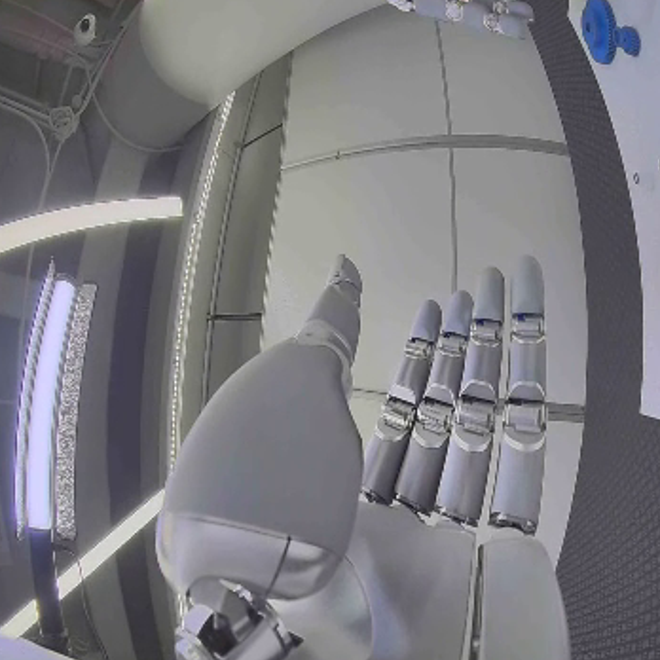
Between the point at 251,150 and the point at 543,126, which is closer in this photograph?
the point at 543,126

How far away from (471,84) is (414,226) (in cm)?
55.8

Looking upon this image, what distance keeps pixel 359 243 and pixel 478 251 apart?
1.415ft

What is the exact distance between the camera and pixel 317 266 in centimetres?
102.3

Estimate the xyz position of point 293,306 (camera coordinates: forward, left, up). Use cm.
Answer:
(107.2, 15.5, 8.0)

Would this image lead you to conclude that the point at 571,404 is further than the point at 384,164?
No

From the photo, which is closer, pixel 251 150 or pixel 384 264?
pixel 384 264

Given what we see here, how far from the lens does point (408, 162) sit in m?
0.867

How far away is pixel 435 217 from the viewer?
828 millimetres

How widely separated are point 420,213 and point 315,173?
470 millimetres

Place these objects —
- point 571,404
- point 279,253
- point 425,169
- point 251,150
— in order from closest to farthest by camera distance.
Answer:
point 571,404 → point 425,169 → point 279,253 → point 251,150

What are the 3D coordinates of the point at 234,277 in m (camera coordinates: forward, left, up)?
(1.642, 0.638, 0.282)

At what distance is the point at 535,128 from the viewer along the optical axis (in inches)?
25.51

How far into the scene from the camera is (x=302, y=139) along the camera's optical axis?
42.02 inches

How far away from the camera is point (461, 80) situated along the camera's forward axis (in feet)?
2.503

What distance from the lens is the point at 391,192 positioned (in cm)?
89.6

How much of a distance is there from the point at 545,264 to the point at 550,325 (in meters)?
0.162

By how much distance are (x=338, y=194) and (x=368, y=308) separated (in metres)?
0.396

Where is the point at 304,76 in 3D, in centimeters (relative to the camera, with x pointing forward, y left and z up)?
(107.8, 14.0, 103.4)

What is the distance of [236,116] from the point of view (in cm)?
159.2

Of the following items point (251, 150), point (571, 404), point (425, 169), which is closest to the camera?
point (571, 404)

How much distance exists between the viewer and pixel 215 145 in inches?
58.04

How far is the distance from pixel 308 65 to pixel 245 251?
0.971 m
